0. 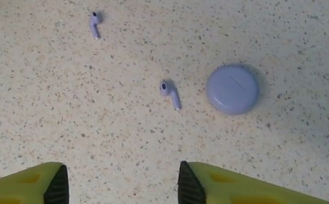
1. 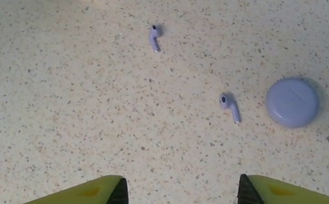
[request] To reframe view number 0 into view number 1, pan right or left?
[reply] left
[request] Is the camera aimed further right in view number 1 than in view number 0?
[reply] no
